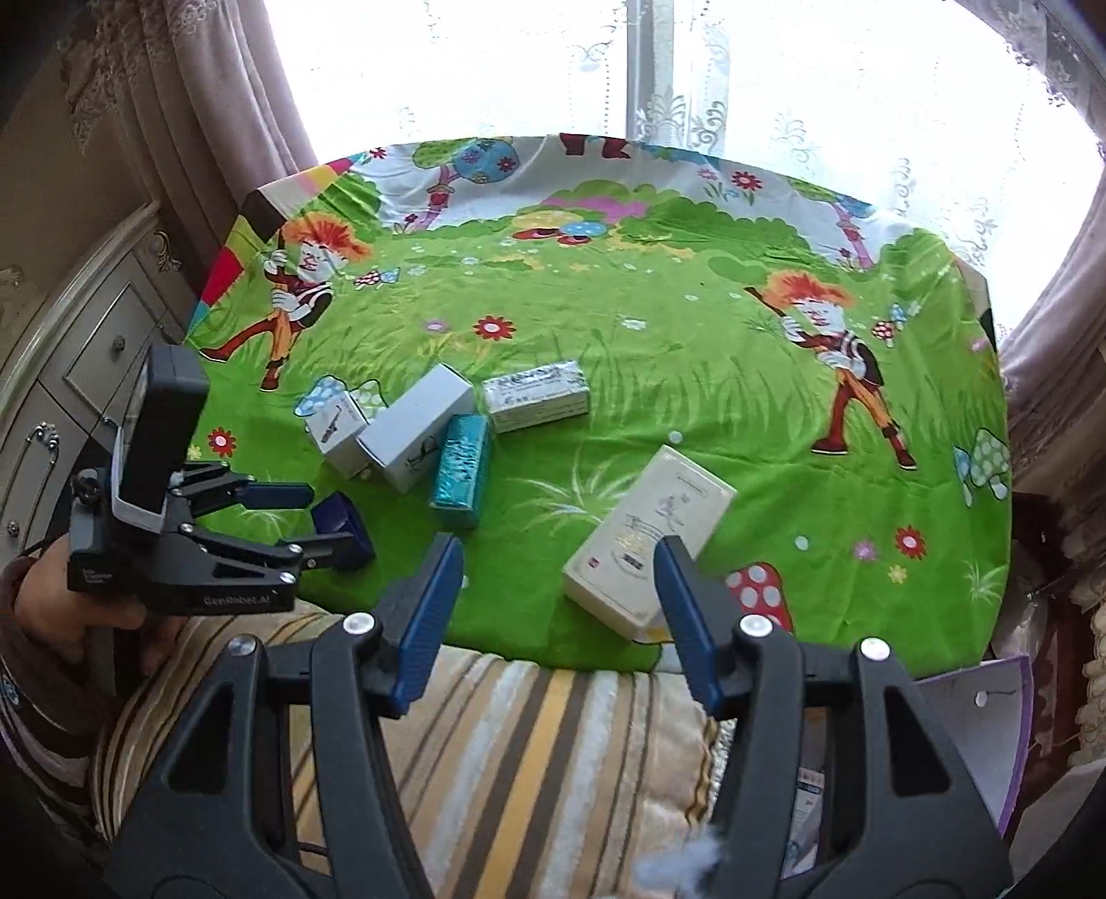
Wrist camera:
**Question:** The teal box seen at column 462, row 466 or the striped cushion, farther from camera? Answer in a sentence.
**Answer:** From the camera's viewpoint, the farther of the teal box seen at column 462, row 466 and the striped cushion is the teal box.

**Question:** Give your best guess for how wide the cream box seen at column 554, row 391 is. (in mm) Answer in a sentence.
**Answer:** The breadth of the cream box seen at column 554, row 391 is about 40 mm.

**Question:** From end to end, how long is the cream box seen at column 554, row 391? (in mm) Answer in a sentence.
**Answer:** The physical length of the cream box seen at column 554, row 391 comes to roughly 74 mm.

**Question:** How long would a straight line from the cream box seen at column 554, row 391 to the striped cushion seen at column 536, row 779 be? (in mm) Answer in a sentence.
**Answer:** The estimated distance from the striped cushion seen at column 536, row 779 to the cream box seen at column 554, row 391 is 242 mm.

